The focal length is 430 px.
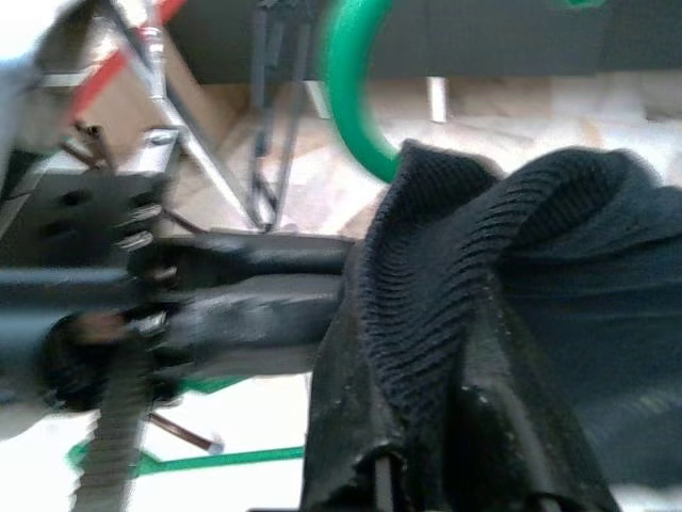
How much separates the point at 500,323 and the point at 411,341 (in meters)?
0.01

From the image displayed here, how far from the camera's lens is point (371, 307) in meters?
0.06

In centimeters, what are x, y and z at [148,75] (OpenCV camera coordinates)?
(-22.2, -19.5, 48.1)

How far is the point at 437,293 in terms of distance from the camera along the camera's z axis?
6.3cm

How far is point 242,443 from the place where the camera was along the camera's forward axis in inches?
34.89

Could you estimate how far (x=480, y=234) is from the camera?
65mm

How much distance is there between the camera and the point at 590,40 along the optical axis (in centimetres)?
88.3

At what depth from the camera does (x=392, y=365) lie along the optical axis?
0.06m

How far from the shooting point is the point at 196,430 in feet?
2.98

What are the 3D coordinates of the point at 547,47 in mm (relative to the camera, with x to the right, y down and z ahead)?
(422, -421, 900)

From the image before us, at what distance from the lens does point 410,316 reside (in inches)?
2.40

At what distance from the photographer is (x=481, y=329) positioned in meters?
0.06

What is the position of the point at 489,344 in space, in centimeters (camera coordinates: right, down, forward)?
(1.9, 1.3, 5.7)
